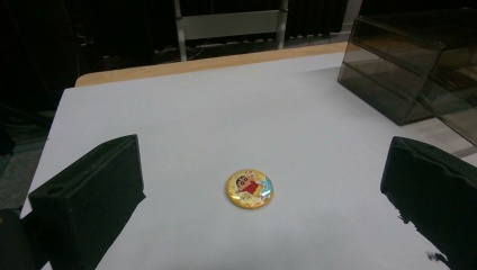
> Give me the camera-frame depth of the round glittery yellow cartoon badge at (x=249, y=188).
227 mm.
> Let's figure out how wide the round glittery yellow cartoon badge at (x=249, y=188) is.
43 mm.
